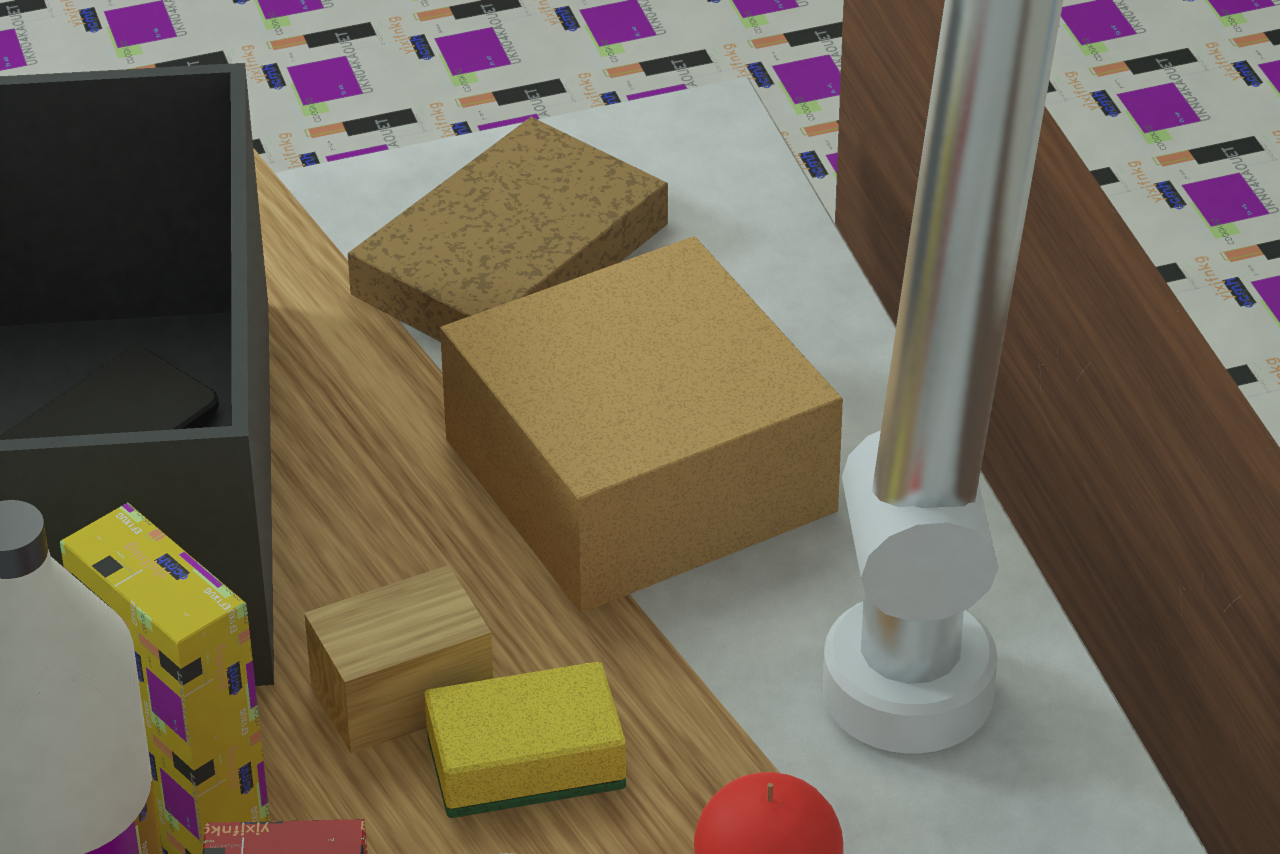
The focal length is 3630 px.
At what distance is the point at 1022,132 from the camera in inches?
61.89

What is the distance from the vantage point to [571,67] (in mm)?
3637

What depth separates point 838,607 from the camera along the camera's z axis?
6.173 feet

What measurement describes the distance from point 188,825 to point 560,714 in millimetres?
191

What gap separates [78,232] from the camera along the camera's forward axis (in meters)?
2.008

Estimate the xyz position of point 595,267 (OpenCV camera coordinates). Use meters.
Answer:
(-0.025, -0.091, 2.070)

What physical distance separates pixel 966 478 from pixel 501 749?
0.861 ft

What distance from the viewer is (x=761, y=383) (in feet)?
6.194

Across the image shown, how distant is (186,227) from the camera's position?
201.2cm

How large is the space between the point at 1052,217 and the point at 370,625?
44.3cm

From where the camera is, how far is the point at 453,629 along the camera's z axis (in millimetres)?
1798

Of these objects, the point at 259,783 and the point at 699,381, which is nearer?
the point at 259,783

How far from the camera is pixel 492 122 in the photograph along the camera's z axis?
11.714 feet

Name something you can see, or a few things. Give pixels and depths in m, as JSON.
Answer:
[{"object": "sponge", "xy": [525, 739], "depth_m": 1.766}]

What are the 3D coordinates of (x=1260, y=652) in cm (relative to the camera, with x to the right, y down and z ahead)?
(30.9, 11.2, 181.0)

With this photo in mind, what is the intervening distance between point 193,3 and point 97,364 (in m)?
1.753

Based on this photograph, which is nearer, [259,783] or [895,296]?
[259,783]

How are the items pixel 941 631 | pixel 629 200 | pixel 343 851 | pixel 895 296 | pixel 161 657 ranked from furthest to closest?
pixel 895 296 > pixel 629 200 > pixel 941 631 > pixel 161 657 > pixel 343 851
